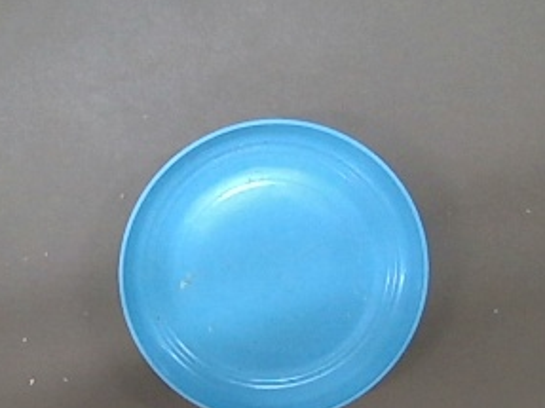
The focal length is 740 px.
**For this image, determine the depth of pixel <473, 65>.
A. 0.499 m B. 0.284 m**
A

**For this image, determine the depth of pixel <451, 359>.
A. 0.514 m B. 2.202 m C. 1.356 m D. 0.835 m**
A

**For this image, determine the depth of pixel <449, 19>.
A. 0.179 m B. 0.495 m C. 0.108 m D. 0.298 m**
B

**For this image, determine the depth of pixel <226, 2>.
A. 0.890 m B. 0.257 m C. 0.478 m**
C

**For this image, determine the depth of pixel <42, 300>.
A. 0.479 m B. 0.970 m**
A

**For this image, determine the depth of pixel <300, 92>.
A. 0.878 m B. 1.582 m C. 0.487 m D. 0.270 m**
C

